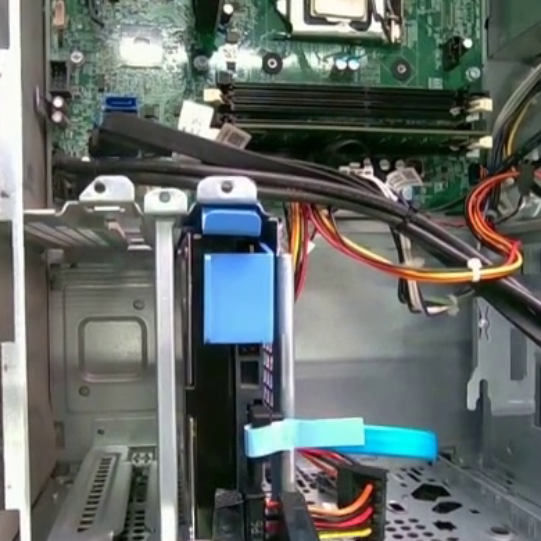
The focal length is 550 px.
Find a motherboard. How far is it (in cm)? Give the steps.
Position in the image: (346, 61)
Endpoints: (49, 81), (480, 81)
Span in the image = 480 − 49 = 431 px
True span ≈ 24.3 cm
Depth = focal length × true span / span in the image = 550 × 24.3 / 431 = 31.0 cm
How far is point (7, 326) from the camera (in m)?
0.145
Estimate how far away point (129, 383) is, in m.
0.310
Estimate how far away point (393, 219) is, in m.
0.251
